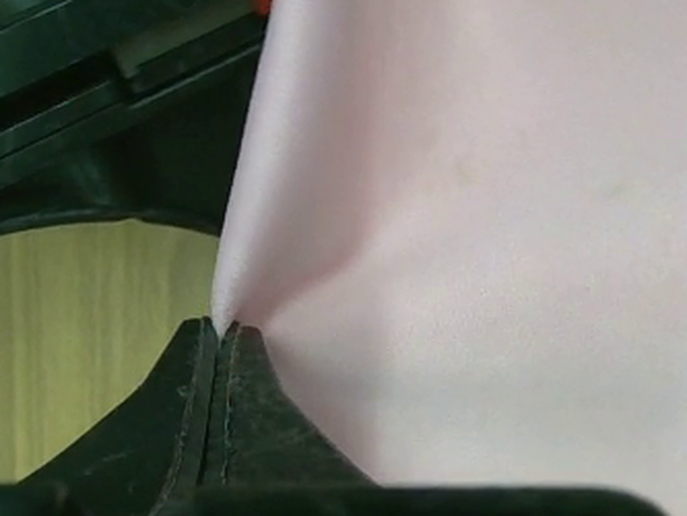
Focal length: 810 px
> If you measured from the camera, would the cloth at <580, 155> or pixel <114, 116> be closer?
pixel <114, 116>
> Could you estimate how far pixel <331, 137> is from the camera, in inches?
approximately 7.3 inches
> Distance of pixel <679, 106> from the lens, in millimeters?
approximately 209 millimeters
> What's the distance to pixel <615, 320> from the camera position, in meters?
approximately 0.214 meters
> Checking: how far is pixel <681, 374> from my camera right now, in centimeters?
approximately 21.7 centimeters
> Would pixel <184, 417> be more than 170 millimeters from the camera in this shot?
no
